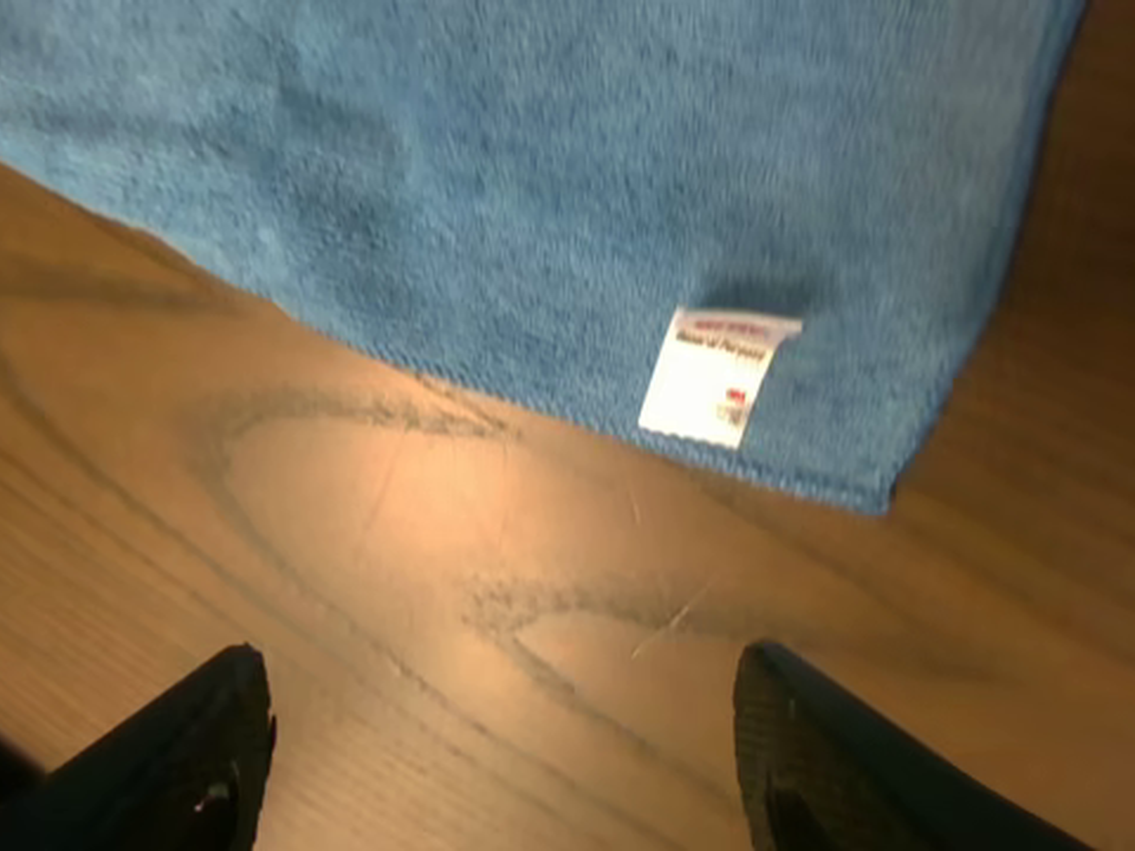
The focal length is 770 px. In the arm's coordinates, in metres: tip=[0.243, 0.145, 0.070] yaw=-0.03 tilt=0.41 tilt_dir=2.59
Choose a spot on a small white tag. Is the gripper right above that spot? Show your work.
Small white tag: pixel (722, 341)
Going straight down, the gripper lands at: (627, 498)
Error right in the image ≈ 0.018 m
Error up in the image ≈ 0.037 m
Image right, in the arm's axes = (cos(yaw), sin(yaw)) = (cos(-0.03), sin(-0.03)) = (1.000, -0.030)
Image up, in the arm's axes = (-sin(yaw), cos(yaw)) = (0.030, 1.000)
Move = error right * image right + error up * image up = 0.018 * (1.000, -0.030) + 0.037 * (0.030, 1.000) = (0.019, 0.036) m
Target = tip + move = (0.243, 0.145) + (0.019, 0.036) = (0.262, 0.181) m
Length of the move = sqrt(0.019^2 + 0.036^2) = 0.041 m
Lined up (within 0.02 m)? 0.041 >= 0.02, so no
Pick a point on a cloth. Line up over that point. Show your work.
Cloth: pixel (485, 176)
Going straight down, the gripper lands at: (627, 498)
Error right in the image ≈ -0.033 m
Error up in the image ≈ 0.069 m
Image right, in the arm's axes = (cos(yaw), sin(yaw)) = (cos(-0.03), sin(-0.03)) = (1.000, -0.030)
Image up, in the arm's axes = (-sin(yaw), cos(yaw)) = (0.030, 1.000)
Move = error right * image right + error up * image up = -0.033 * (1.000, -0.030) + 0.069 * (0.030, 1.000) = (-0.031, 0.070) m
Target = tip + move = (0.243, 0.145) + (-0.031, 0.070) = (0.212, 0.215) m
Length of the move = sqrt((-0.031)^2 + 0.070^2) = 0.077 m
Lined up before moving (within 0.02 m)? 0.077 >= 0.02, so no
